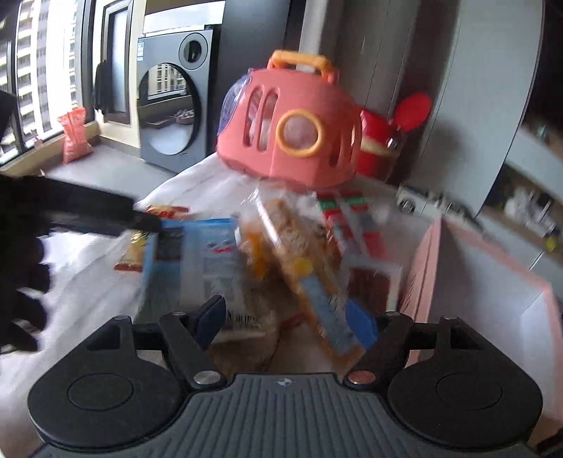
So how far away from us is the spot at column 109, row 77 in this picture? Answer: 50.7 inches
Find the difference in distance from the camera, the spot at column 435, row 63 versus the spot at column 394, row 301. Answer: 27.1 inches
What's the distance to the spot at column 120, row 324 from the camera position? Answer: 2.9 inches
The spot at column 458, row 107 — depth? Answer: 37.7 inches
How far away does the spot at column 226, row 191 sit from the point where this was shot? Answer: 13.3 inches
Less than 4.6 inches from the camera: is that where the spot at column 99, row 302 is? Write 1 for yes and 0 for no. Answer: 0
